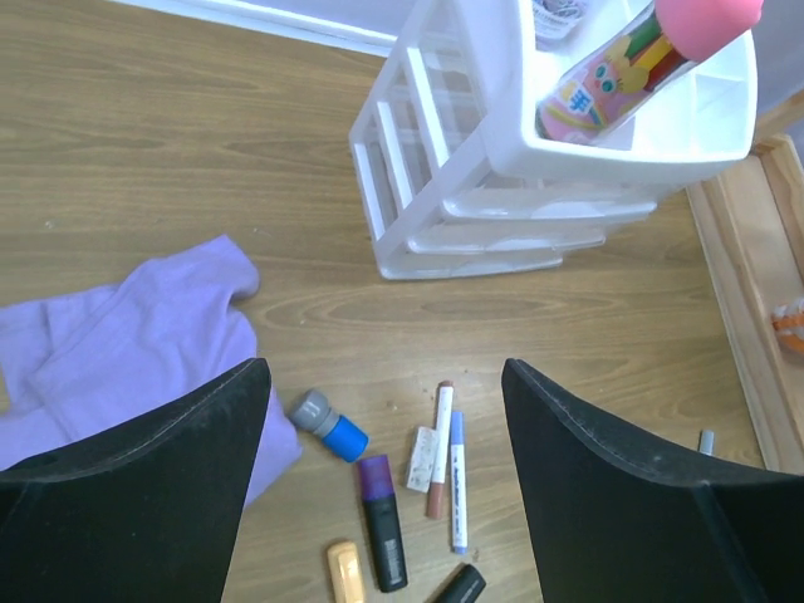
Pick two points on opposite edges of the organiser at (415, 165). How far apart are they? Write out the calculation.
Physical size ≈ 35.5 cm
Opposite edges: (349, 140), (753, 140)
Size in pixels = 753 − 349 = 404 px
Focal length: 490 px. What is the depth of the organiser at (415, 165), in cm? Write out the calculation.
Depth = focal length × physical size / size in pixels = 490 × 35.5 / 404 = 43.1 cm
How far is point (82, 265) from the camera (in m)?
0.38
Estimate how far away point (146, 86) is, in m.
0.44
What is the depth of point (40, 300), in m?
0.35
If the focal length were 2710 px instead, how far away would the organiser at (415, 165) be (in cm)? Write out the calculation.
Depth = focal length × physical size / size in pixels = 2710 × 35.5 / 404 = 238.1 cm
